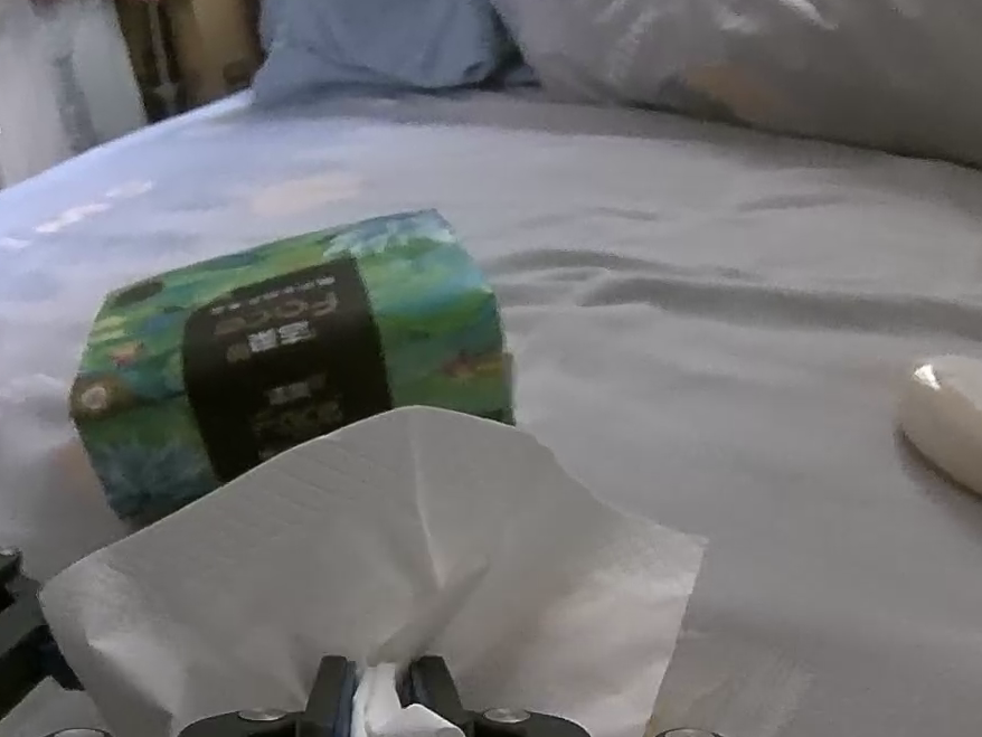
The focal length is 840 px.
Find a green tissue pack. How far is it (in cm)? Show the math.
Pixel: (224, 364)
Edges: (72, 419), (495, 303)
Size in the image = √((495 - 72)² + (419 - 303)²) = 439 px
Real size ≈ 12.6 cm
Distance = focal length · real size / size in the image = 840 · 12.6 / 439 = 24.1 cm
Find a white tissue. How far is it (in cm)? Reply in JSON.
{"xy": [416, 530], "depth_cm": 14.4}
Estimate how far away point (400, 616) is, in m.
0.141
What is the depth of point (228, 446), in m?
0.244
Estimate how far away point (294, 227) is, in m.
0.480
